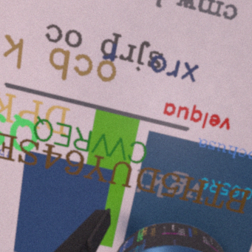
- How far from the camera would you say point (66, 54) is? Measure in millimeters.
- around 170 mm
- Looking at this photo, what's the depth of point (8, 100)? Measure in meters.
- around 0.182 m
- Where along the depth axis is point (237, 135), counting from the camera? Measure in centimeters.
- around 15.8 cm
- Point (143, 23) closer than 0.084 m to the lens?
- nope
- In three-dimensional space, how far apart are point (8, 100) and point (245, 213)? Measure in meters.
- around 0.171 m
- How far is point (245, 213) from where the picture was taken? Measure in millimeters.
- around 166 mm
